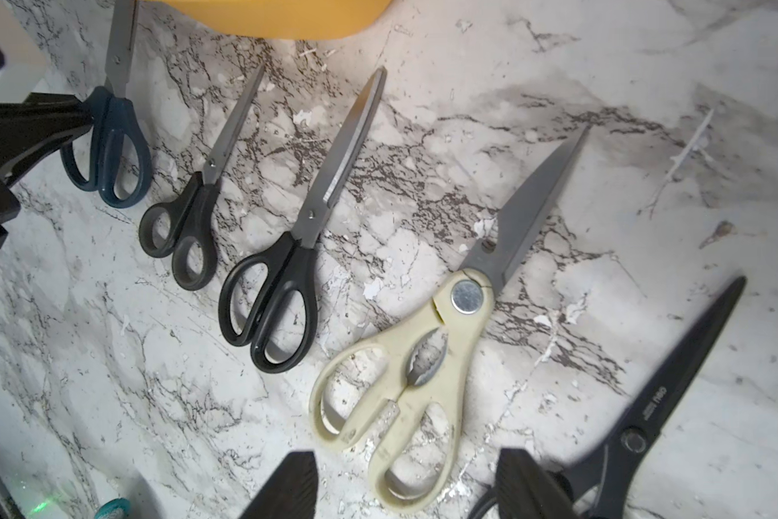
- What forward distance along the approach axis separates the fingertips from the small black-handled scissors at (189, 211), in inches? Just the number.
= 6.4
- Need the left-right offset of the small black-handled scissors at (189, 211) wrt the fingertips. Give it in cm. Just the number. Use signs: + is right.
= -12.8
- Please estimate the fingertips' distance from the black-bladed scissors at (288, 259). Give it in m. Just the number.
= 0.140
